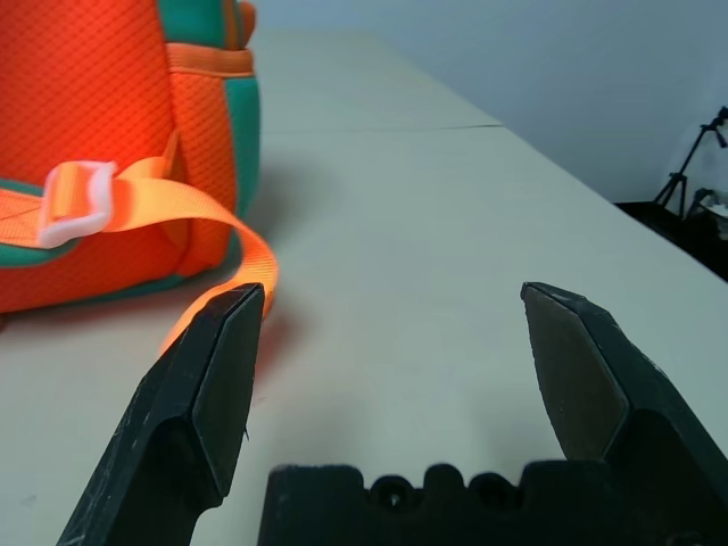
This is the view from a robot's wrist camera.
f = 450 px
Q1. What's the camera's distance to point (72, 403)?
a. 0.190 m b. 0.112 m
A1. a

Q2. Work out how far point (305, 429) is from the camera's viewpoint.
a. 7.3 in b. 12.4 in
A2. a

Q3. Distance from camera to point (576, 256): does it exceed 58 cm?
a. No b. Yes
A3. a

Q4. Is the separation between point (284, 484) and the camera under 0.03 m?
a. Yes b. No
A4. b

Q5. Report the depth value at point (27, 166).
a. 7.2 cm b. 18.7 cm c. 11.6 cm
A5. b

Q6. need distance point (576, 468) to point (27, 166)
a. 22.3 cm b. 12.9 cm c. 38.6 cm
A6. a

